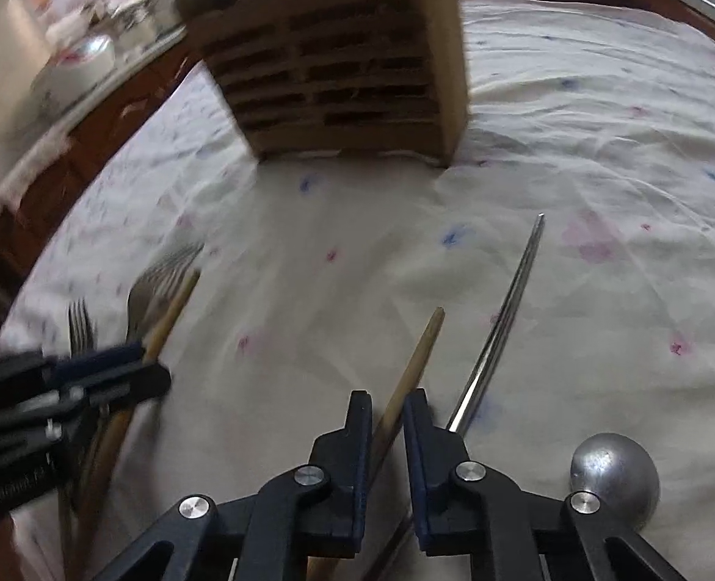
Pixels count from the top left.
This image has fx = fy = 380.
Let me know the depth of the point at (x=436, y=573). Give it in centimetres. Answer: ~8.9 cm
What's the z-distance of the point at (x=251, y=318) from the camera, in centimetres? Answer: ~16.9 cm
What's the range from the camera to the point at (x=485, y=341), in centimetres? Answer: ~13.1 cm
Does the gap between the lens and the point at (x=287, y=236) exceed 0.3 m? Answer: no
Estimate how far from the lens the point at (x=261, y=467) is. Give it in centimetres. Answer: ~12.7 cm
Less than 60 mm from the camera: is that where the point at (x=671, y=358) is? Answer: no
